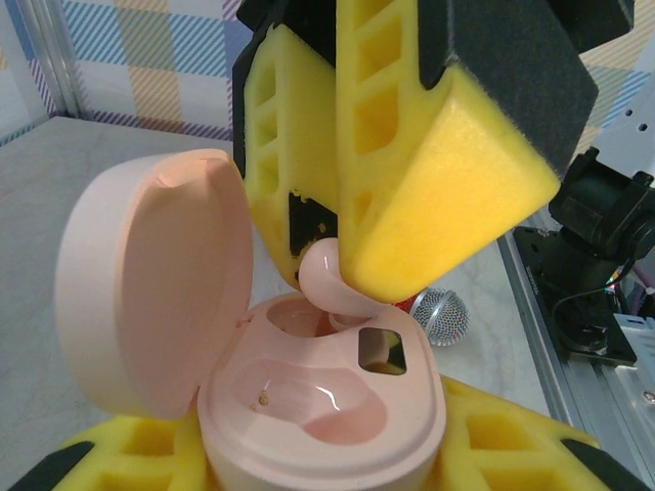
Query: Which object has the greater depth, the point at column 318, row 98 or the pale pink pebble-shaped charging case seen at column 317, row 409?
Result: the point at column 318, row 98
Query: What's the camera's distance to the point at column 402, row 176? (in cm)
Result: 6 cm
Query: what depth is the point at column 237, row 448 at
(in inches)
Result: 2 in
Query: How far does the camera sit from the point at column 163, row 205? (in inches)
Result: 2 in
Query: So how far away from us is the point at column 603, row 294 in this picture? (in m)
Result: 0.42 m
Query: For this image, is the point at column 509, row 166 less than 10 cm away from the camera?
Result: yep
